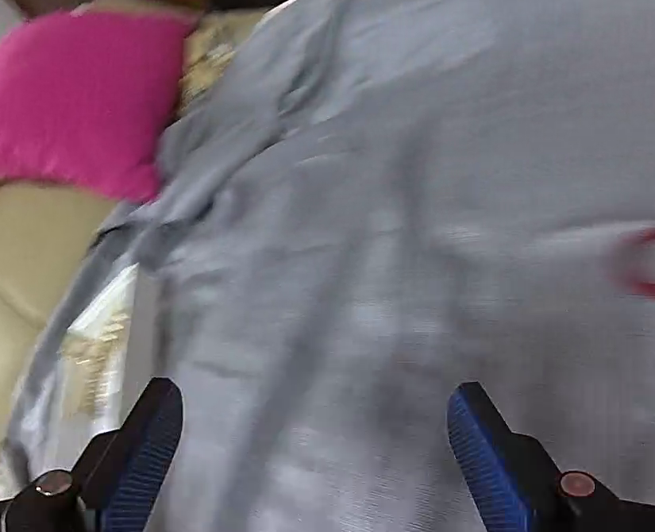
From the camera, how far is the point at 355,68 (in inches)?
23.00

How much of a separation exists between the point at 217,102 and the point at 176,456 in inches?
19.46

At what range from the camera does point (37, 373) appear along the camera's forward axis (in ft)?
1.890

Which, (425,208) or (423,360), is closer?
(423,360)

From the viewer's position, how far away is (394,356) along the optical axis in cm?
28.5

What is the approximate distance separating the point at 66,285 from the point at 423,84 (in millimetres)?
547

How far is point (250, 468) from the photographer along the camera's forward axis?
11.34 inches

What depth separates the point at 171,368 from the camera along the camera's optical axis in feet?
1.336

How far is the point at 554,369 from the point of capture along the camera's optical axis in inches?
8.68

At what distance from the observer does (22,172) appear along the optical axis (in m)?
0.596

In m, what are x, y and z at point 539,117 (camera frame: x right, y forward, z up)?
(0.166, 0.344, 0.115)

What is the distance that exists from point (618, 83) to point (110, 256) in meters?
0.642

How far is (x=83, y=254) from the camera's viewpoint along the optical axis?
2.131ft

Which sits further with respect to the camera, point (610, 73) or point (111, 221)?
point (111, 221)

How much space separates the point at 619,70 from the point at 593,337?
23.8 centimetres

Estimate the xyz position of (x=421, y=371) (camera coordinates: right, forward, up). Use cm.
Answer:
(5.4, 26.9, -5.9)

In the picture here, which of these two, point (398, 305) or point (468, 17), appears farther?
point (468, 17)

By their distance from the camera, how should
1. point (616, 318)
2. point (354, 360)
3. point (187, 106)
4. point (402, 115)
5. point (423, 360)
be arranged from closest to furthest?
point (616, 318), point (423, 360), point (354, 360), point (402, 115), point (187, 106)

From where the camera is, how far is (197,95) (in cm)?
71.4

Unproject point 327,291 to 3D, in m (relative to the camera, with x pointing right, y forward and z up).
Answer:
(0.000, 0.352, -0.019)

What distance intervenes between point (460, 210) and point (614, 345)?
0.157 m

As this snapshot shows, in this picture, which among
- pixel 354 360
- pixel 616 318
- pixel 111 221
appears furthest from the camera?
pixel 111 221
